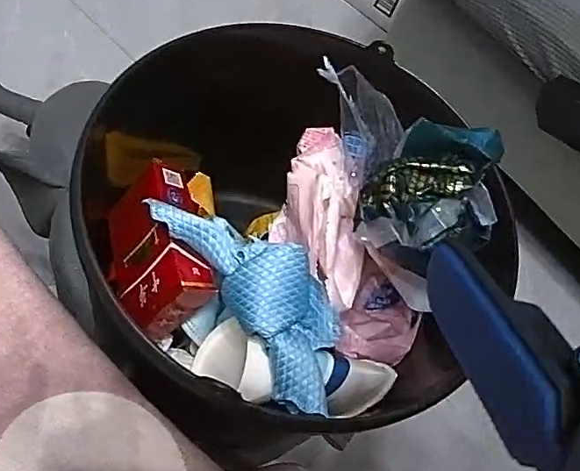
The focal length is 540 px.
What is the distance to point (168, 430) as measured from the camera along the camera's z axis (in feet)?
0.615

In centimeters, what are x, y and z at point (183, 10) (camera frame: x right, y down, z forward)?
(-17.9, -38.2, 85.0)

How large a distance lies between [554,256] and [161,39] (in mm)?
764

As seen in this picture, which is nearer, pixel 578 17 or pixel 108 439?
pixel 108 439

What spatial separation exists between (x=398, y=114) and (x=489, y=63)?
1.371 ft

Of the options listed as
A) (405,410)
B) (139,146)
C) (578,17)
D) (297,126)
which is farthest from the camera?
(578,17)

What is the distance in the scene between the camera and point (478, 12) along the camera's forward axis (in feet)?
1.903

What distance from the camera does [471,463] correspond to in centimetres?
67.9

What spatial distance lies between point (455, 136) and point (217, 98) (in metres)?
0.148

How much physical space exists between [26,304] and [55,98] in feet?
1.033

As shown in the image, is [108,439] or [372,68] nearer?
[108,439]

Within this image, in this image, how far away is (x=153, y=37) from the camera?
804 millimetres

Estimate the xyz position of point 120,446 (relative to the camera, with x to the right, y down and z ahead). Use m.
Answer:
(-0.056, 0.079, 0.179)

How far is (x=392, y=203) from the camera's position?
0.808 ft

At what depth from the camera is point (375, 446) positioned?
0.652 metres

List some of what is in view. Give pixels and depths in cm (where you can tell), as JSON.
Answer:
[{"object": "red box", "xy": [150, 242], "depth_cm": 28.0}, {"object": "black trash bin", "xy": [295, 232]}, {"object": "light blue waffle cloth", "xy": [269, 293], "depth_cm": 25.0}]

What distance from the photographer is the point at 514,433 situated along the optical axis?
0.080 m

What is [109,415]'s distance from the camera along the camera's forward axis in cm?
18.2
